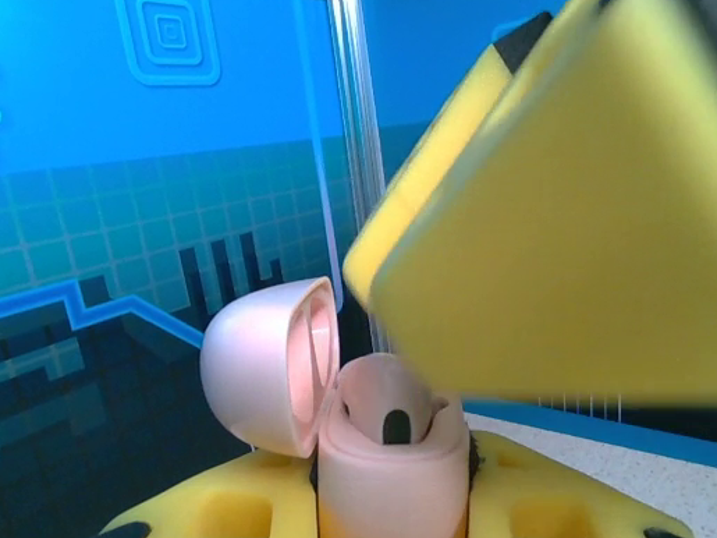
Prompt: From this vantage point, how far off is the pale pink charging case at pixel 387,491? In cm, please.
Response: 6.5

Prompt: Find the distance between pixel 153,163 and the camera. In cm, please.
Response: 60.3

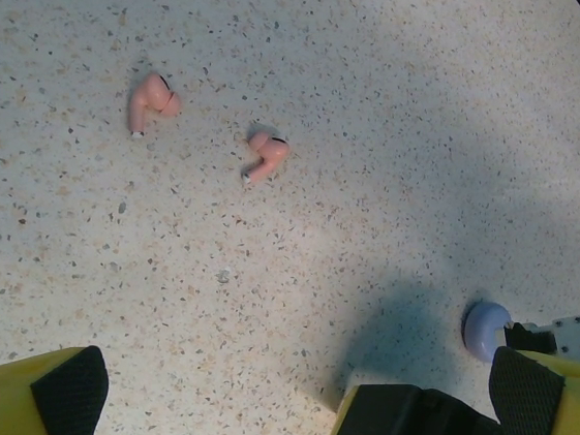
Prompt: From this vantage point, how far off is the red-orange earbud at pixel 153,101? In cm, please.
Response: 19.5

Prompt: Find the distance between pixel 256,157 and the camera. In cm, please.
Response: 23.4

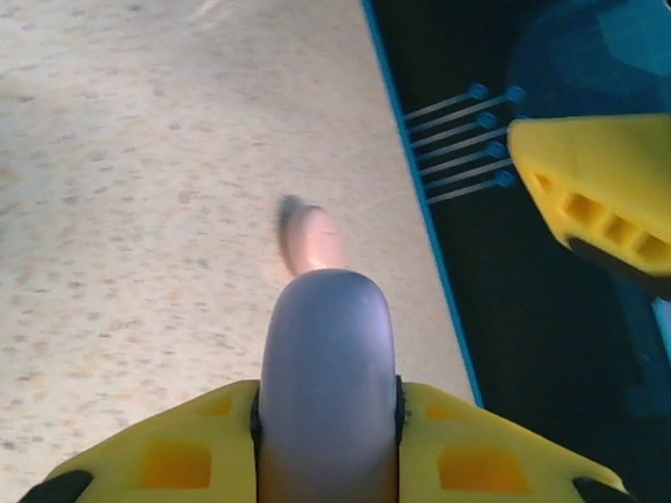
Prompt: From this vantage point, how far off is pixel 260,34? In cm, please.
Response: 36.0

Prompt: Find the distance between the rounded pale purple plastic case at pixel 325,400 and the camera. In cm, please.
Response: 7.4

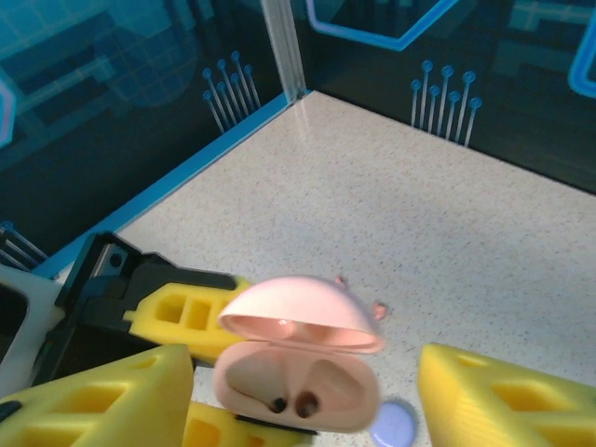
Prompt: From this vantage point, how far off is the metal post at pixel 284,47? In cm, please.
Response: 79.7

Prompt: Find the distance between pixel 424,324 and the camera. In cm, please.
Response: 45.9

